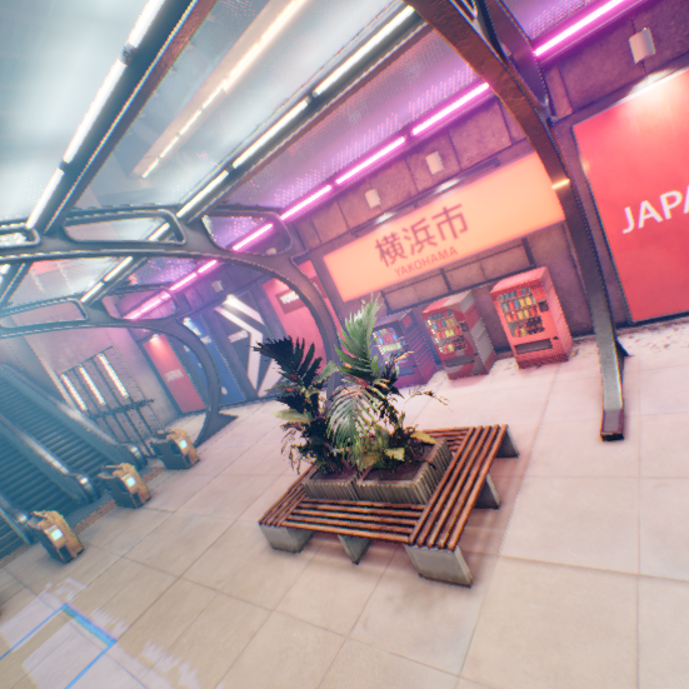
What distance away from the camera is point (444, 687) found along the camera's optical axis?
3.93 metres

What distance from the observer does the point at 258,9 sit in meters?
15.5

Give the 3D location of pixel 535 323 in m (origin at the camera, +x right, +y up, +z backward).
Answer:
(4.39, 0.49, -9.08)

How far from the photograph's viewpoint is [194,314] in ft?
59.6

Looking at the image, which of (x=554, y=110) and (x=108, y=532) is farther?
(x=108, y=532)

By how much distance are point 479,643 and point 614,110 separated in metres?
9.00

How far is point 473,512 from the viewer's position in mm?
5941

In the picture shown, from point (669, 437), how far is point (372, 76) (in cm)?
675

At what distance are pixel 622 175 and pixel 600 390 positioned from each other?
4.26 m

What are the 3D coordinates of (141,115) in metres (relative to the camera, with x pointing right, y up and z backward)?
(-10.47, 11.86, -20.98)

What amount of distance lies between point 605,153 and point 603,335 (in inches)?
144

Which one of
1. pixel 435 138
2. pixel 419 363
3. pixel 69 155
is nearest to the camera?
pixel 69 155

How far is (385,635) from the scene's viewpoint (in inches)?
186

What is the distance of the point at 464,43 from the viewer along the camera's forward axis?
4.59 meters

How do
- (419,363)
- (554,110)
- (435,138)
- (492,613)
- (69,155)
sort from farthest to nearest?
(419,363) → (435,138) → (554,110) → (69,155) → (492,613)

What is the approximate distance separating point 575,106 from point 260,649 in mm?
10726

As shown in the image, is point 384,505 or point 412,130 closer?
point 384,505

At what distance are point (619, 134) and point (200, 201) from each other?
862 centimetres

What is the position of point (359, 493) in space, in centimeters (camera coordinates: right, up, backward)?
(25, -238, -641)

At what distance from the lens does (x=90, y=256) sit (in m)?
7.90

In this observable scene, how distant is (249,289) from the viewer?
1543 cm

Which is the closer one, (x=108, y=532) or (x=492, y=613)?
(x=492, y=613)

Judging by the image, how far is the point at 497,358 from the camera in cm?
1083
